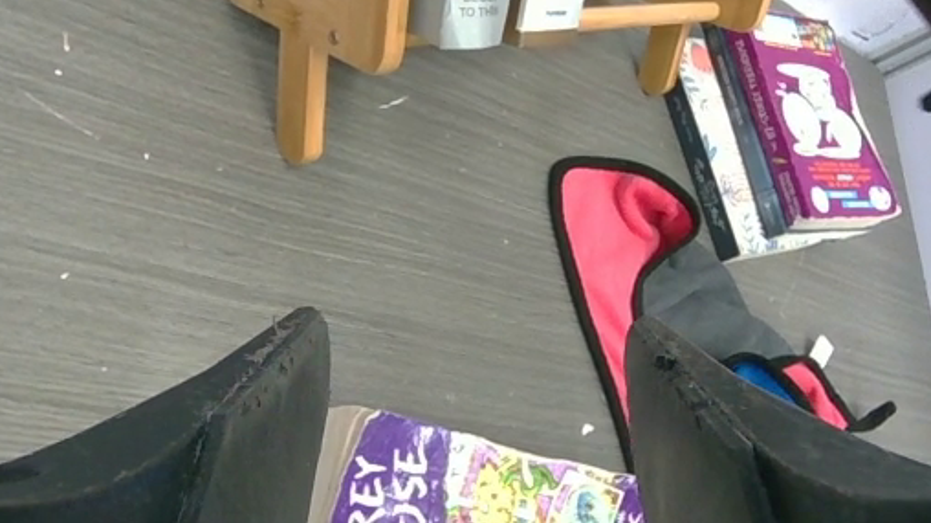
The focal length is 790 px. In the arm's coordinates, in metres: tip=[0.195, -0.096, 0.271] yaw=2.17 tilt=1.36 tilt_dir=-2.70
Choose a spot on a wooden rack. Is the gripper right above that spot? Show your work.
Wooden rack: at (343, 22)
Where the gripper would land: (116, 486)
Error right in the picture ≈ 0.037 m
Error up in the picture ≈ 0.198 m
Picture right, in the arm's axes = (cos(yaw), sin(yaw)) = (cos(2.17), sin(2.17)) = (-0.564, 0.826)
Picture up, in the arm's axes = (-sin(yaw), cos(yaw)) = (-0.826, -0.564)
Move = error right × picture right + error up × picture up = 0.037 × (-0.564, 0.826) + 0.198 × (-0.826, -0.564) = (-0.184, -0.081) m
Goal = tip + move = (0.195, -0.096) + (-0.184, -0.081) = (0.011, -0.177) m
Length of the move = √((-0.184)² + (-0.081)²) = 0.201 m
Lined up (within 0.02 m)? 0.201 ≥ 0.02, so no
